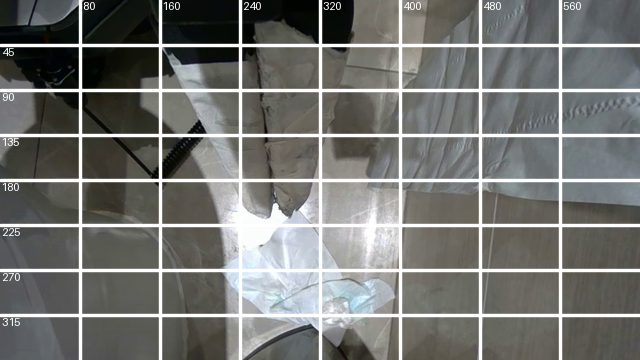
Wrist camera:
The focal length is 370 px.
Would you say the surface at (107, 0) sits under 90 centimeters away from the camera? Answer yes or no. yes
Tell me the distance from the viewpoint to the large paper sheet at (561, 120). 10.7 centimeters
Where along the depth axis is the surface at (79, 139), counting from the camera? 60.3 centimeters
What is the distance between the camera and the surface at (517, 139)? 12.6 centimeters
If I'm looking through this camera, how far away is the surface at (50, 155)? 60.2 centimeters
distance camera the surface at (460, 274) 39.2 centimeters
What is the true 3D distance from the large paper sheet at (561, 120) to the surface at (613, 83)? 1.7 centimeters
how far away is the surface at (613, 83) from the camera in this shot 9.2 centimeters
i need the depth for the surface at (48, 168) 60.2 centimeters
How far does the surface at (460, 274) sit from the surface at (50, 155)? 65.3 centimeters
